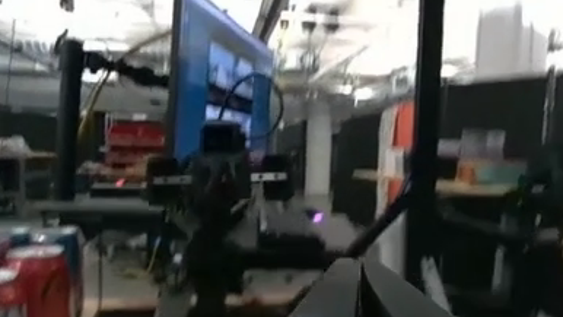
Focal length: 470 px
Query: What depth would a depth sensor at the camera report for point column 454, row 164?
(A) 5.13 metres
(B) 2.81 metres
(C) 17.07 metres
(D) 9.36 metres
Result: B
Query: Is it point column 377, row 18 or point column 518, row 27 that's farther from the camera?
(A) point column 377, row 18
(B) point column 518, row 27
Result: A
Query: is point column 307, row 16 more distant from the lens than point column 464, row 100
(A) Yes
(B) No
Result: A
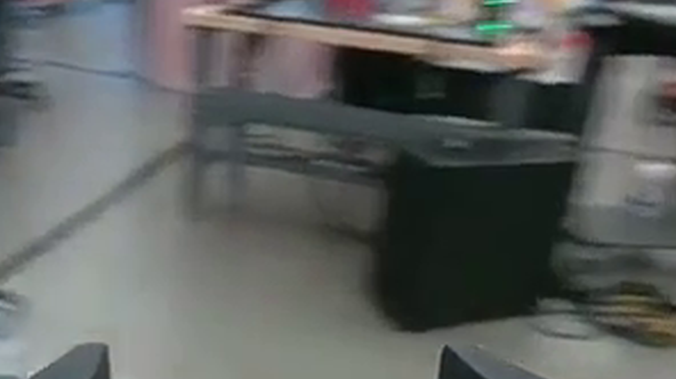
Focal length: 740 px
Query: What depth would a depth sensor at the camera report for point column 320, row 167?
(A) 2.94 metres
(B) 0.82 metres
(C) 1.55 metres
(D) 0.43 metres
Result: A
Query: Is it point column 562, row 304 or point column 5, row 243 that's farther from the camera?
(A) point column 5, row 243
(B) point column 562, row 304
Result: B
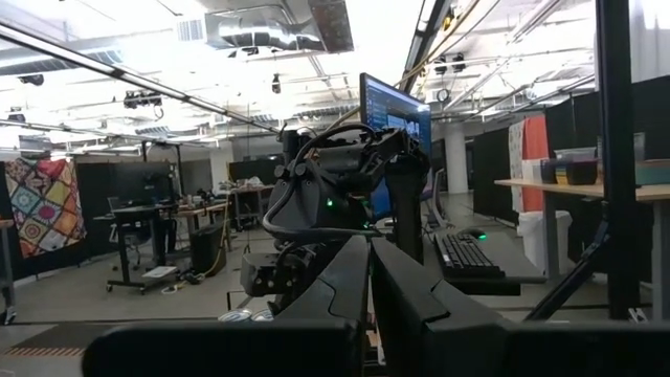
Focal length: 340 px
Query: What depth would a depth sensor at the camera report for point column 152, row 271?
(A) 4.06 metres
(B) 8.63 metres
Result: A
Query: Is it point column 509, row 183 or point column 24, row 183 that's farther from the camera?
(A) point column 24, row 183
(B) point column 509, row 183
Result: A
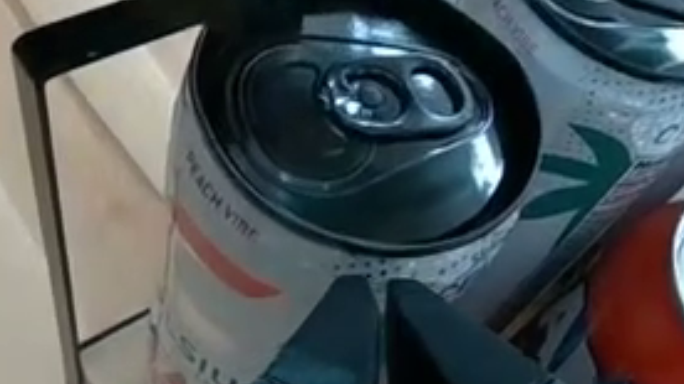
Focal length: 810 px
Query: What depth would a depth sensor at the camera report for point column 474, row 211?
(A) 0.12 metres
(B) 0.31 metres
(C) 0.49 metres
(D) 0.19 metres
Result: A
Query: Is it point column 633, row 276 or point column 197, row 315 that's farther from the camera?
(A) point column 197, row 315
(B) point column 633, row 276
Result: B
